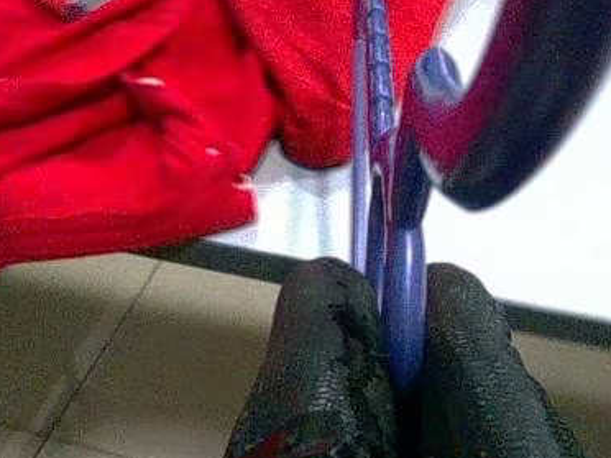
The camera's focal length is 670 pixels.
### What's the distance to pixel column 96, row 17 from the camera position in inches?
11.0

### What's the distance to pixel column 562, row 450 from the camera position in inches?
2.4

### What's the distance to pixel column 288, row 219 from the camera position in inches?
9.5

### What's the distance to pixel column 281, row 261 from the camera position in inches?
9.0

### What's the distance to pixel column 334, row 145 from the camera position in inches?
9.8

